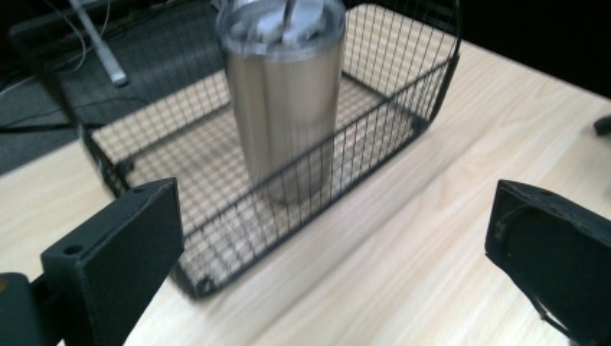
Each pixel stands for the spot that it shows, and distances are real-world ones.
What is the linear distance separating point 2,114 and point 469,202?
1.922 m

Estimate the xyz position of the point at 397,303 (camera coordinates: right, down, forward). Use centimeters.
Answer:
(7.6, 10.8, 25.8)

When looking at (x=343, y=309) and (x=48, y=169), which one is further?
(x=48, y=169)

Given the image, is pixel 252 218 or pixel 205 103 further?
pixel 205 103

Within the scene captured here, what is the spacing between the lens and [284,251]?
29.0cm

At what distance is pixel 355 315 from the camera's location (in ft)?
0.833

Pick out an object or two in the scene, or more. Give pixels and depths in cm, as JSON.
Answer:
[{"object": "steel tumbler", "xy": [284, 101], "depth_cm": 22.5}]

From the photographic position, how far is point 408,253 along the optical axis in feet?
0.937

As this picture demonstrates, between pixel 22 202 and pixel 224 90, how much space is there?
26.5 cm

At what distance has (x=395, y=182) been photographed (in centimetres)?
33.5

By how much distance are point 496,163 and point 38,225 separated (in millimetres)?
491

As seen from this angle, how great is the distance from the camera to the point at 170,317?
258 mm

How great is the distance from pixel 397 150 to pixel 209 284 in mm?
242

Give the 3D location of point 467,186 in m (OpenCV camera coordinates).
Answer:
(0.171, 0.014, 0.329)

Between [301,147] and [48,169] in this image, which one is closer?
[301,147]

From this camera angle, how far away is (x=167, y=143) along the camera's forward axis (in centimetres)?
38.1

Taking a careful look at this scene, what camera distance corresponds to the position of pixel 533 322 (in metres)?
0.246

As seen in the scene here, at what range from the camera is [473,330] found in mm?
244
